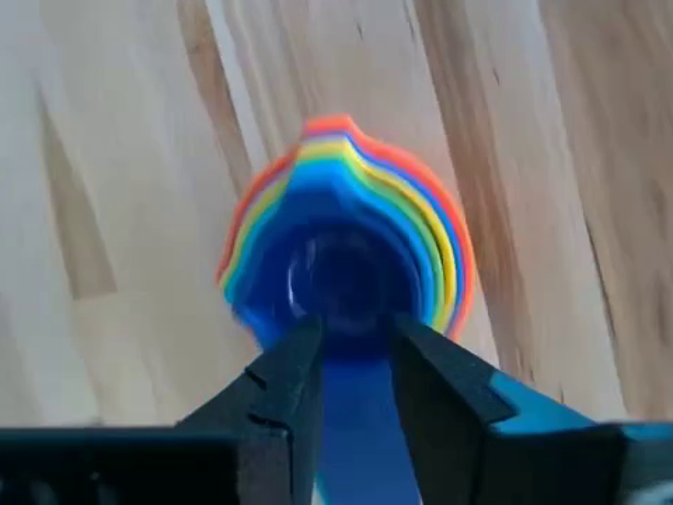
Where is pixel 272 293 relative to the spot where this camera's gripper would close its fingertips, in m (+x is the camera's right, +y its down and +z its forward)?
(-0.026, -0.005, 0.038)

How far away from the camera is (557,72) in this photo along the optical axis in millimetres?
179

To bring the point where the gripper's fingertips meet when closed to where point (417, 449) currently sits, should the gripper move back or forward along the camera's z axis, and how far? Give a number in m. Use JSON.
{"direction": "back", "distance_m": 0.022}

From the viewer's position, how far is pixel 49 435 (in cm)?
3.4

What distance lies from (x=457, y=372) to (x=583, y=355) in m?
0.15

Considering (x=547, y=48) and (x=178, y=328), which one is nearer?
(x=547, y=48)

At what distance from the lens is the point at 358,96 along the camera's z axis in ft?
0.65

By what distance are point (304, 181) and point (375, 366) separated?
0.06m

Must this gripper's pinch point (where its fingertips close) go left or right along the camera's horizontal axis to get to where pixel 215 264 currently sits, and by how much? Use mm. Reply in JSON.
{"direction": "left", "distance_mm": 66}

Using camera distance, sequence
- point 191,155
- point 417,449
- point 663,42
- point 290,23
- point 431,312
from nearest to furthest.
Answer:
point 417,449 < point 431,312 < point 663,42 < point 290,23 < point 191,155

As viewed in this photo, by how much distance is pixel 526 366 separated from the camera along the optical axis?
0.20 m

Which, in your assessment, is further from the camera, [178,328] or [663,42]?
[178,328]

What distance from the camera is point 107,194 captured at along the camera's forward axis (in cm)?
23.3

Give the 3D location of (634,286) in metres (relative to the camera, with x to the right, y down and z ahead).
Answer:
(0.118, 0.014, 0.184)

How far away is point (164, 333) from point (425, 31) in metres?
0.19

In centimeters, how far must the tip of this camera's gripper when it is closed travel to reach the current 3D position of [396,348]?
1.3

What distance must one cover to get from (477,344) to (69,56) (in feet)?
0.80

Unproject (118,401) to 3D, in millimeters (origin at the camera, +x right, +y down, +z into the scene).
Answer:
(-124, 85, 252)

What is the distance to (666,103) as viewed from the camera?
17.2 cm

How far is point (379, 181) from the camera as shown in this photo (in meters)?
0.14

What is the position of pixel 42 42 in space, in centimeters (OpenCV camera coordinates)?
(-15.3, -10.9, 22.8)

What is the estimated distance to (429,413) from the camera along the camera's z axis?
3.14 inches

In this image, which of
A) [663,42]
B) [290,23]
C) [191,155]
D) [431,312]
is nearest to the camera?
[431,312]

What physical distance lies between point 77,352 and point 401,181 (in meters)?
0.22

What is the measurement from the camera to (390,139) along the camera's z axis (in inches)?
7.74

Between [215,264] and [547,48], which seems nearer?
[547,48]

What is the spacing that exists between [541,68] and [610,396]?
5.36 inches
